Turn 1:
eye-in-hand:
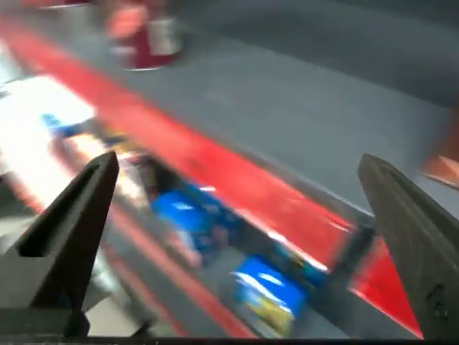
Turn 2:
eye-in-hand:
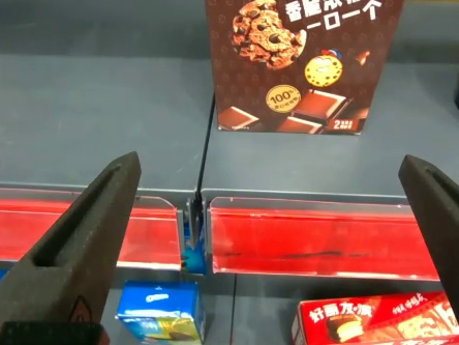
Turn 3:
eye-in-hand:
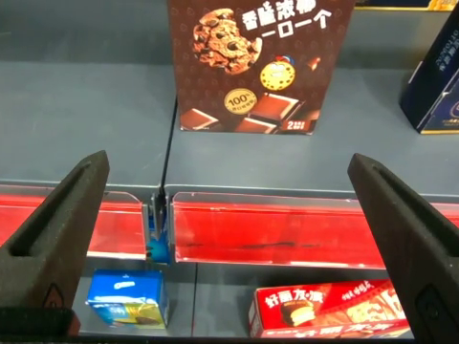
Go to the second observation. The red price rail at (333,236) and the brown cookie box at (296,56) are 10.1 cm apart.
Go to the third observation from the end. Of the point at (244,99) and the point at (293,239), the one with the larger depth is the point at (244,99).
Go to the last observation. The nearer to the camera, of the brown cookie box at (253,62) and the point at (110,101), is the brown cookie box at (253,62).
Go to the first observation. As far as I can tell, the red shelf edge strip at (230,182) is 24.9 cm from the camera.
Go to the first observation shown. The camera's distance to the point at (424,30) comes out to 32.3 cm.
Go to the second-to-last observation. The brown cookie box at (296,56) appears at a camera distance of 17.9 cm.
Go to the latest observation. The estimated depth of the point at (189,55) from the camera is 17.7 cm.
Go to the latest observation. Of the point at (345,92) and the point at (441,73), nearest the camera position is the point at (441,73).
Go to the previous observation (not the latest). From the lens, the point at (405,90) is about 23.5 cm away.
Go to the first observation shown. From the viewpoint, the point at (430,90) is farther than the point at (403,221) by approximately 16.6 cm.
